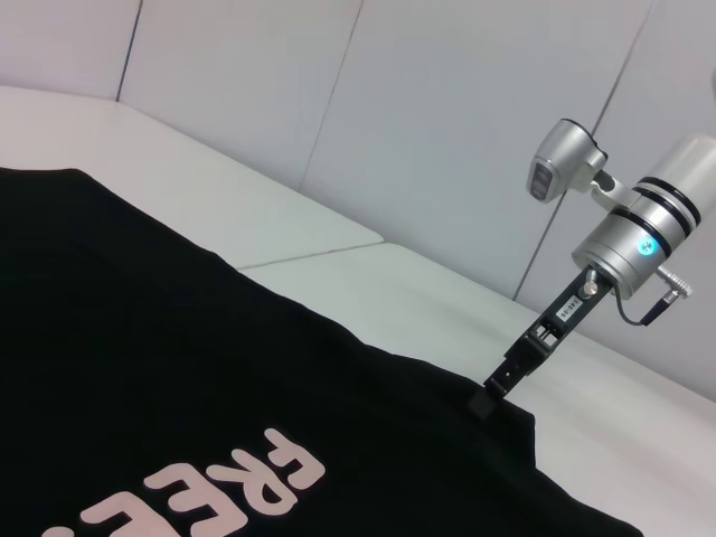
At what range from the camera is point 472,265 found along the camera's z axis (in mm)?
911

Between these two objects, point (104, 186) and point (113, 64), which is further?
point (113, 64)

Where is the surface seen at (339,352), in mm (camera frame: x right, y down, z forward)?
(-9, 65, 545)

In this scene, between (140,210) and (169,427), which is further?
(140,210)

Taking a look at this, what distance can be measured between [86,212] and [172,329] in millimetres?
210

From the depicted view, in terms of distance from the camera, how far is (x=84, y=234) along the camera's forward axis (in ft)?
1.95

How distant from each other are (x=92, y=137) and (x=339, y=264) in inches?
14.88

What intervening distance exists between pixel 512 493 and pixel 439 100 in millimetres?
590

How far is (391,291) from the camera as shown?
2.485 feet

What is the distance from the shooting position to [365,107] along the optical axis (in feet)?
3.12

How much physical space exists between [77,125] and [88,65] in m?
0.18

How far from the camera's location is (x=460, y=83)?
885mm

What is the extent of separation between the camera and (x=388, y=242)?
961mm

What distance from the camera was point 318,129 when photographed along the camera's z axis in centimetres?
98.7

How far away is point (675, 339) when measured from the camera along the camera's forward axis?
0.81m

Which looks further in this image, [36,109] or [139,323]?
[36,109]

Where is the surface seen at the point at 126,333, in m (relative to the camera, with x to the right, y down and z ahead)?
(-0.153, 0.043, 0.470)

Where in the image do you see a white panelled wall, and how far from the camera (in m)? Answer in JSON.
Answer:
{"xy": [393, 113], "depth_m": 0.933}
